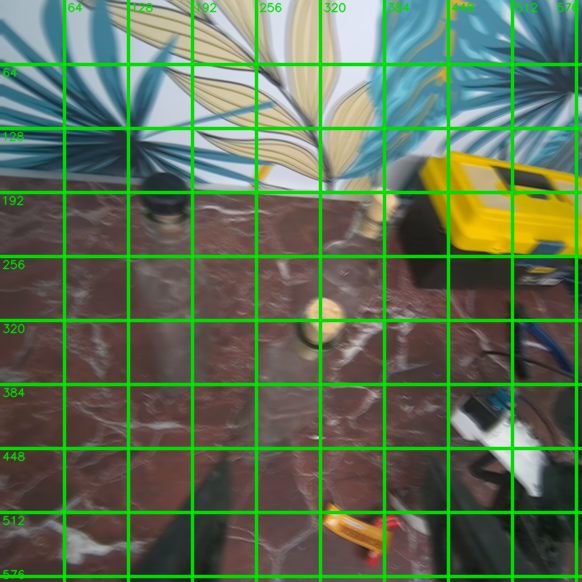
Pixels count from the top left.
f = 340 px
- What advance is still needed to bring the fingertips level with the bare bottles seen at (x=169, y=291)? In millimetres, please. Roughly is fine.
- Approximately 165 mm.
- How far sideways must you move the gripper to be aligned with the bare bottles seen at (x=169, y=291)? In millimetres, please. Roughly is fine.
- Left: 121 mm.
